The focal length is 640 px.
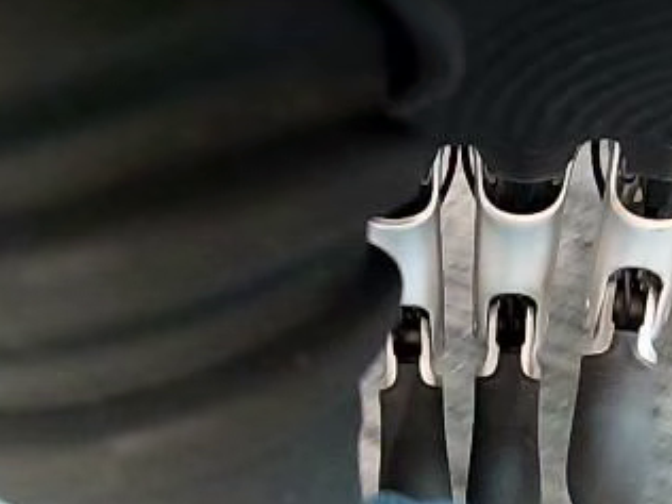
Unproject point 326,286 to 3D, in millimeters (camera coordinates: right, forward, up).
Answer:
(-1, 60, -3)

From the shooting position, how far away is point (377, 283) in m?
0.06

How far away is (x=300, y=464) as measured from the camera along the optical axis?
0.06 m

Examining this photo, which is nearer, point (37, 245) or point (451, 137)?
point (37, 245)

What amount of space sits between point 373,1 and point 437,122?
1.8 cm

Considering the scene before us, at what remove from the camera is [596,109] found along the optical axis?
71 millimetres

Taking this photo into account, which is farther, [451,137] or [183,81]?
[451,137]

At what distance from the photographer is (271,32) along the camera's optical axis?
0.160 feet

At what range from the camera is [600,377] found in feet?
0.38

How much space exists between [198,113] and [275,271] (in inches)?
0.53

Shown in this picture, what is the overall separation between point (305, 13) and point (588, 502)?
0.349ft

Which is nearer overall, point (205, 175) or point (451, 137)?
point (205, 175)

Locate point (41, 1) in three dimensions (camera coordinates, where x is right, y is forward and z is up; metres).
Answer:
(-0.016, 0.043, 0.014)

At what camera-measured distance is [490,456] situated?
0.421 ft

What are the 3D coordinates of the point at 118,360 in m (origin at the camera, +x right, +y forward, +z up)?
(-0.017, 0.054, -0.009)

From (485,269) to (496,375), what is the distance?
0.02 meters

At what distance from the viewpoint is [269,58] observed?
49mm

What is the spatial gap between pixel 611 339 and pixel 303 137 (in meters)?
0.08

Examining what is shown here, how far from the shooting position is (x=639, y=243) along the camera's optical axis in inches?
4.11

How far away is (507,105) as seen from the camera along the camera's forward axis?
0.227 ft
